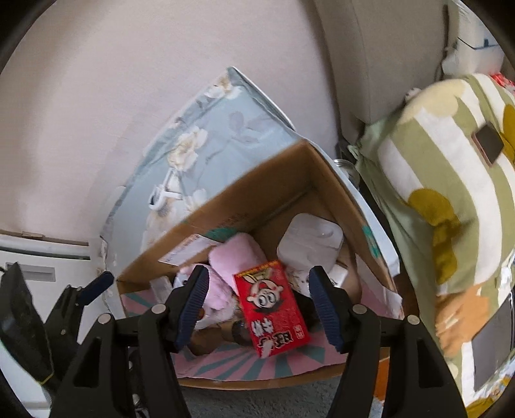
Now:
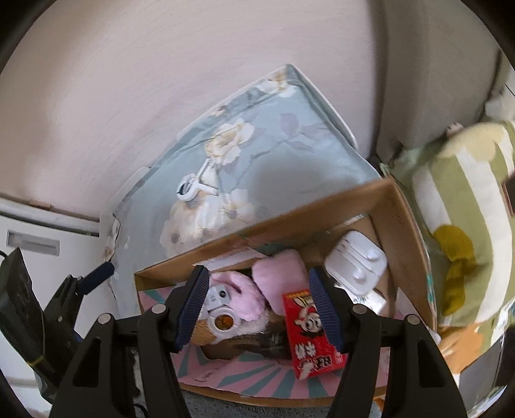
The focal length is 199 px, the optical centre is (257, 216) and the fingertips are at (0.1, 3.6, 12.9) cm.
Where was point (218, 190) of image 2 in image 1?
[182, 195]
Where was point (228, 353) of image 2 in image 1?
[209, 347]
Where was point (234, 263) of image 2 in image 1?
[194, 254]
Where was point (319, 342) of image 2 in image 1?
[276, 318]
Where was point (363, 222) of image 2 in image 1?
[311, 199]
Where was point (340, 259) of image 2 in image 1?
[295, 238]
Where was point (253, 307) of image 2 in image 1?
[217, 294]
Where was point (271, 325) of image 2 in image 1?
[239, 311]
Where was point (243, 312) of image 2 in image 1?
[210, 300]
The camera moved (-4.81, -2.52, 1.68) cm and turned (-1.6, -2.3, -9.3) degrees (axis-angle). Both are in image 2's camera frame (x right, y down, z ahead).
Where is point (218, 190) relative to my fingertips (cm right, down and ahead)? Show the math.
In image 1: (182, 195)
Lens distortion: too large to triangulate
Depth by eye ≈ 31.6 cm
Right of the camera = (x − centre x) × depth / focal length = (218 − 257) × 31.6 / 199 = -6.2 cm
Down from the camera = (y − centre y) × depth / focal length = (190 − 216) × 31.6 / 199 = -4.1 cm
From the fingertips = (right, down, depth) − fingertips = (-6.2, -4.1, 31.6) − (0.1, 3.6, 12.9) = (-6.3, -7.7, 18.7) cm
Between the fingers? no
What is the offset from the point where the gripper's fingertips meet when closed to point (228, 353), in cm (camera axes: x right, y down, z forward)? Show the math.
In image 1: (209, 347)
Lens distortion: too large to triangulate
Depth by eye ≈ 23.5 cm
Right of the camera ≈ -4.2 cm
Down from the camera ≈ 19.8 cm
From the fingertips = (right, down, depth) − fingertips = (-4.2, 19.8, 23.5) − (0.1, 3.6, 12.9) = (-4.3, 16.2, 10.6) cm
Between the fingers? no
